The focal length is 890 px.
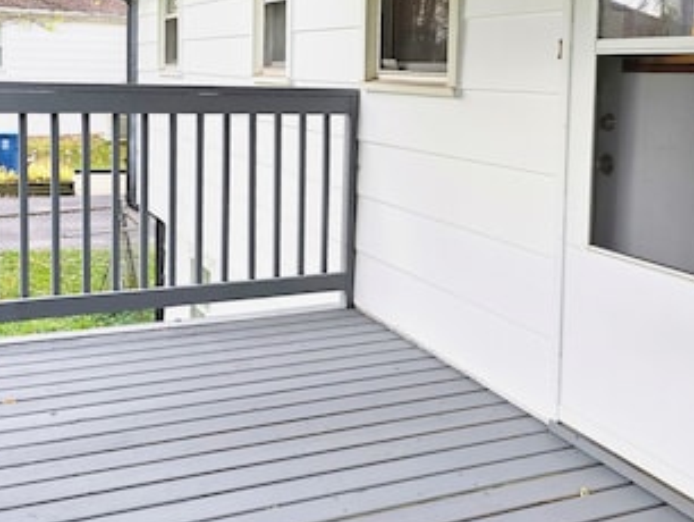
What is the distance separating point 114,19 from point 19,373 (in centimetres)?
1575

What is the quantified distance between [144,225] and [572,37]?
2.37 metres

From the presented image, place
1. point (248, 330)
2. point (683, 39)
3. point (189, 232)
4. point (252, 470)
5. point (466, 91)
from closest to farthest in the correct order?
point (683, 39)
point (252, 470)
point (466, 91)
point (248, 330)
point (189, 232)

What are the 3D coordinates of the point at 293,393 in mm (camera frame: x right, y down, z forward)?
(-195, 498, 3544)

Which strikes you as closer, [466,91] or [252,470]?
[252,470]

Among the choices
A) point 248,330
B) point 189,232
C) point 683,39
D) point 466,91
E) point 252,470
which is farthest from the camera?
point 189,232

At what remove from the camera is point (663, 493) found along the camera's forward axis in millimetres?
2629

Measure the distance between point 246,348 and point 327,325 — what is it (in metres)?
0.50

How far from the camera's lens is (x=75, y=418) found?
3.32m

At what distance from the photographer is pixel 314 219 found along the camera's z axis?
540 cm

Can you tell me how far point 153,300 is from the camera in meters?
4.27

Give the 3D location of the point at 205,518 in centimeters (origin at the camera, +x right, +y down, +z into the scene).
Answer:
(-38, 69, 260)

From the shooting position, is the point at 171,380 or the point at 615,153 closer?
the point at 615,153

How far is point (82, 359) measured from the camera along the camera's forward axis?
13.0 ft

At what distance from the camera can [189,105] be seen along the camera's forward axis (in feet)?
13.9

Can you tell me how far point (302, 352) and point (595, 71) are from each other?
6.18ft

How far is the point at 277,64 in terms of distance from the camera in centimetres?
598

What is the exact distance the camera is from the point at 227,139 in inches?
176

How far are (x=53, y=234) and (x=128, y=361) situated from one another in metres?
0.78

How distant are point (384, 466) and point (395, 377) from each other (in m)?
0.84

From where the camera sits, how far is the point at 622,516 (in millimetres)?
2565

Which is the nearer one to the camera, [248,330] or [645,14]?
[645,14]

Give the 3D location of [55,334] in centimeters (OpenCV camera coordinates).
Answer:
(-131, 32, 429)
